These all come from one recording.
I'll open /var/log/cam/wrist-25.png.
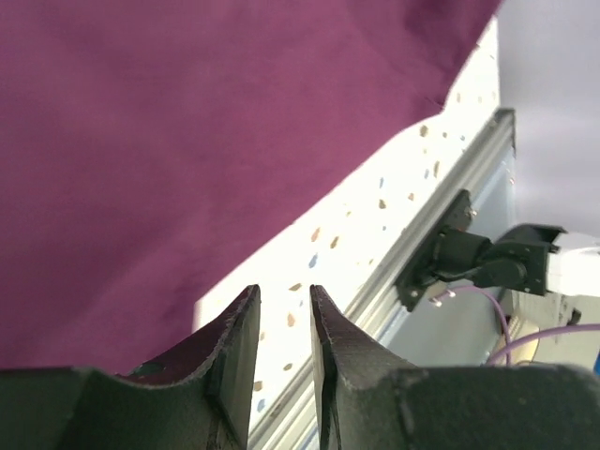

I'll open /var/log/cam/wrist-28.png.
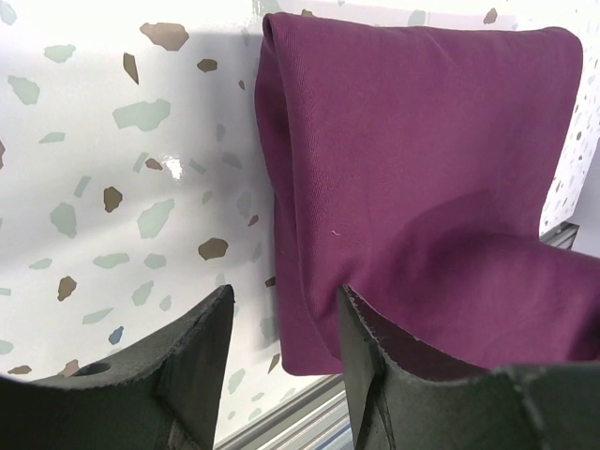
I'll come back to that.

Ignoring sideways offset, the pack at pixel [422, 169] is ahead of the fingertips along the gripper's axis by 8 centimeters.
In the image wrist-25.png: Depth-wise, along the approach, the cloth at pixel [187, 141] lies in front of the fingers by 8 centimeters.
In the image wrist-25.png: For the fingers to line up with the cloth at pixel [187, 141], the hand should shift 5 centimeters to the left.
